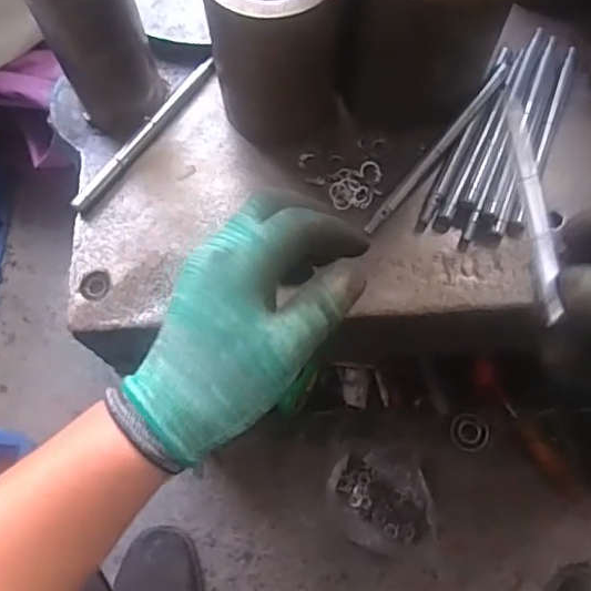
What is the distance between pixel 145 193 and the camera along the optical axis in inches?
17.98

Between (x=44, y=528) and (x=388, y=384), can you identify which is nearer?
(x=44, y=528)

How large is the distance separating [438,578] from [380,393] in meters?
0.224

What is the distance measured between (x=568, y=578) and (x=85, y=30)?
2.523 ft

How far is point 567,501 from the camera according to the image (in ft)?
2.619

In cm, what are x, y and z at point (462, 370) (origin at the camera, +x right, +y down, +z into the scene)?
(20.9, 9.2, 79.9)

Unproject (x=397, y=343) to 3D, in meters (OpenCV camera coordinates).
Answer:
(0.129, 0.058, 0.804)

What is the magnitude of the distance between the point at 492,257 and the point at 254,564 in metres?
0.530

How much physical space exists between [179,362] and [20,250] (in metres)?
0.711

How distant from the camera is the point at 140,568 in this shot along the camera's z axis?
75.2 centimetres

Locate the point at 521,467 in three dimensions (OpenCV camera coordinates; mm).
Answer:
(281, 211, 805)

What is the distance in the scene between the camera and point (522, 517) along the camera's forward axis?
79.7 centimetres

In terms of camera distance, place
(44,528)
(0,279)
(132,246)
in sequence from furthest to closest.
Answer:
(0,279)
(132,246)
(44,528)

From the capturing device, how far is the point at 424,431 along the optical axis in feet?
2.651

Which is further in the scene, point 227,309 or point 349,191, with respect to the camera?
point 349,191

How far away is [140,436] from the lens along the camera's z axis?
0.301 m

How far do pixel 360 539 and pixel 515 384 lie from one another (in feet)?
0.872

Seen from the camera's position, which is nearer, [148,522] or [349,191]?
[349,191]

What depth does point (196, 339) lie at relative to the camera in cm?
30.6

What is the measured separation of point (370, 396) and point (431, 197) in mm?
431

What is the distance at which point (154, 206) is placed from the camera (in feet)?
1.487

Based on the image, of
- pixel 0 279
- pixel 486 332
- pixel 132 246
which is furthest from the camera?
pixel 0 279

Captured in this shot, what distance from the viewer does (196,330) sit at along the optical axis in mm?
307
